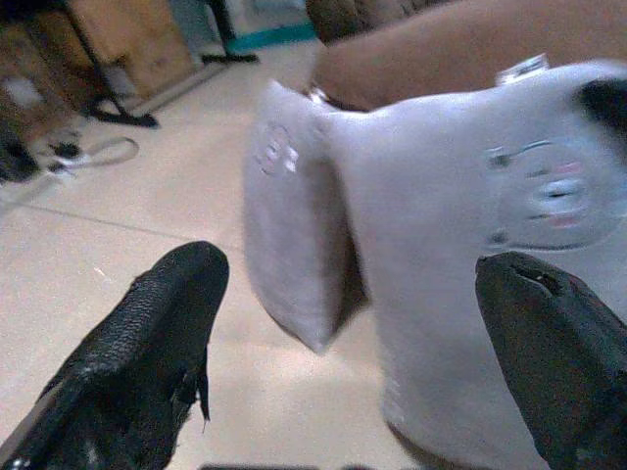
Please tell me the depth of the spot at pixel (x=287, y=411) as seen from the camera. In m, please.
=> 0.614
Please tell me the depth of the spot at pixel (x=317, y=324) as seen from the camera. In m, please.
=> 0.654
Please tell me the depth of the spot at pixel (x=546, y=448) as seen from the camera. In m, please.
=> 0.074
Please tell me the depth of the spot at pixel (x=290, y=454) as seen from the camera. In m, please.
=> 0.567
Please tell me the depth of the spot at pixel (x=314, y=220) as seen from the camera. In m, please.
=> 0.561
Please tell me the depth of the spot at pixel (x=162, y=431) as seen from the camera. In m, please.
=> 0.069
